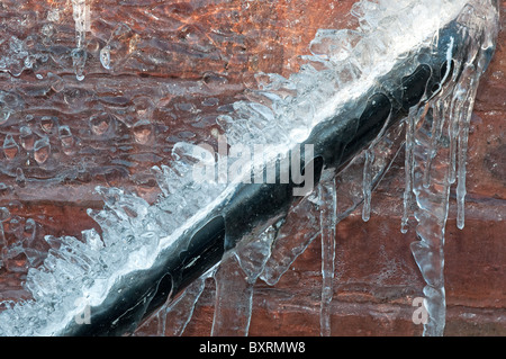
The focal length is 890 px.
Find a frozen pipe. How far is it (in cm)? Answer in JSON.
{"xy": [271, 196], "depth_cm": 102.6}
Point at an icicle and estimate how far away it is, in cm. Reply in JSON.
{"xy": [464, 141], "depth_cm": 119.0}
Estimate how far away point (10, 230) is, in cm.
125.4
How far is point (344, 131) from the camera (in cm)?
103.8
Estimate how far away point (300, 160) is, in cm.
102.6
